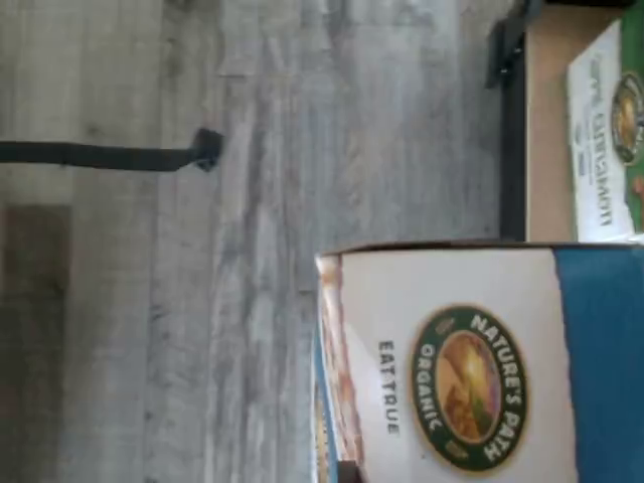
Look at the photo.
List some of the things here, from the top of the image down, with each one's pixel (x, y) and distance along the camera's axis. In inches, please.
- brown shelf with black frame: [531, 50]; 16.7 in
- green and white box: [606, 86]; 14.0 in

